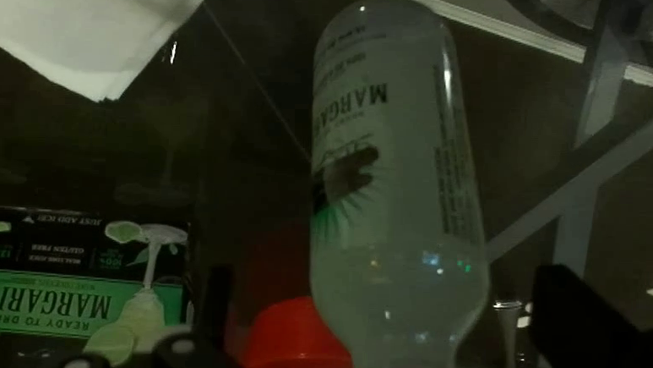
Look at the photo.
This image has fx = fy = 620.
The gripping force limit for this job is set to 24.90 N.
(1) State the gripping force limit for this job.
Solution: The gripping force limit is 24.90 N.
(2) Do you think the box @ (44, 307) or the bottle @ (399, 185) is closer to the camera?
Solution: the bottle
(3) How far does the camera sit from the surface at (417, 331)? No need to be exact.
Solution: roughly 15 cm
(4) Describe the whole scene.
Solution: A dim, upside-down view shows a clear bottle of pale liquid with a margarita label, its neck pointing towards the bottom of the image. A black and green margarita box is at the lower left and a red rounded object is partly hidden beside the bottle. A white sheet-like item is at the upper left, and grey bars cross the dark area on the right.
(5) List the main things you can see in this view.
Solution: There is a clear glass-like bottle with a margarita label, a black and green margarita box, a red rounded object, a white sheet-like item and some grey bars.
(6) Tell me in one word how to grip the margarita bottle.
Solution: Gently
